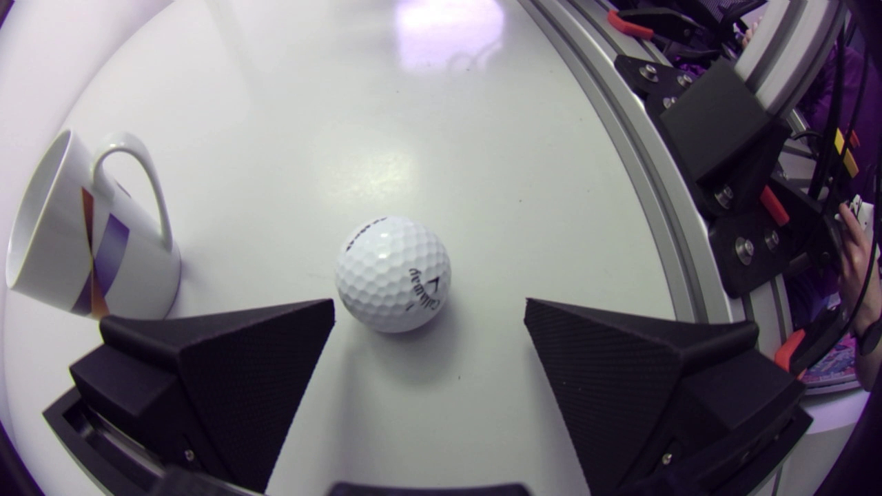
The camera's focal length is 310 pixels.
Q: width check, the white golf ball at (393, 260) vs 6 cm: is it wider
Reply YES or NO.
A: NO
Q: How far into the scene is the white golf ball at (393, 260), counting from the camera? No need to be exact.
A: It's roughly 0.10 m from the lens.
